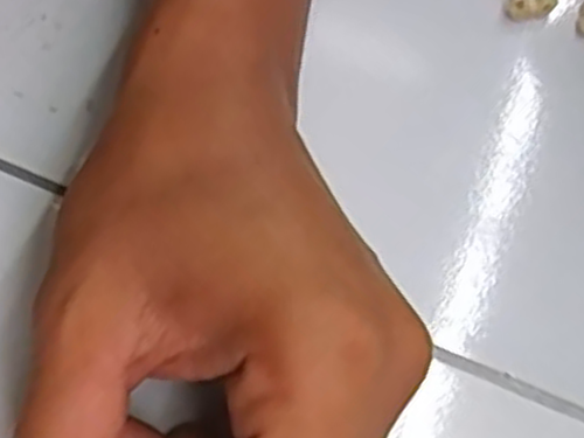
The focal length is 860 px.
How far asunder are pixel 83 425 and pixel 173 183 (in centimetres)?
5.7

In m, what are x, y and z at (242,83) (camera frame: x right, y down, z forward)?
(-0.013, -0.035, 0.222)

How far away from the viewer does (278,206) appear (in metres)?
0.197

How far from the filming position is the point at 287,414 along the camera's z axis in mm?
172

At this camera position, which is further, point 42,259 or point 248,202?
point 42,259

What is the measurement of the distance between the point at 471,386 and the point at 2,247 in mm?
144

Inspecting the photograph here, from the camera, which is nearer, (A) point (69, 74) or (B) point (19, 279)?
(B) point (19, 279)

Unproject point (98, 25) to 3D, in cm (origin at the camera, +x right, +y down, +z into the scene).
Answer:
(-6.7, -6.7, 29.2)

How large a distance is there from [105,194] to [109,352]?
0.122 ft

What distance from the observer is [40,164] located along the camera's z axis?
271 millimetres

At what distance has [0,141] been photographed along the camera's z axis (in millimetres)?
273

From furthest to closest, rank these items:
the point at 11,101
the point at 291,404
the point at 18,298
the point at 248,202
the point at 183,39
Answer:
the point at 11,101
the point at 18,298
the point at 183,39
the point at 248,202
the point at 291,404

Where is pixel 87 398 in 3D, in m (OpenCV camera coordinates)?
(-0.045, 0.040, 0.190)

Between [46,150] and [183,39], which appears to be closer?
[183,39]

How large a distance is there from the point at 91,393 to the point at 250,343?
4.0 centimetres

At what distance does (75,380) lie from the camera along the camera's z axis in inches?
7.49

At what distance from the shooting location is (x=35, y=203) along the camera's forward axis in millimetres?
264

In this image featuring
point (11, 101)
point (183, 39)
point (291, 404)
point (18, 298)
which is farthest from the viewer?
point (11, 101)

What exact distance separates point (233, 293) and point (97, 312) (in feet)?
0.106

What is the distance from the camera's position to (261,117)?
219 millimetres

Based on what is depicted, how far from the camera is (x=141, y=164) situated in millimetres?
201

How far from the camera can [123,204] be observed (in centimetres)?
19.9

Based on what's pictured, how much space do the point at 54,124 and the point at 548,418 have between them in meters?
0.174
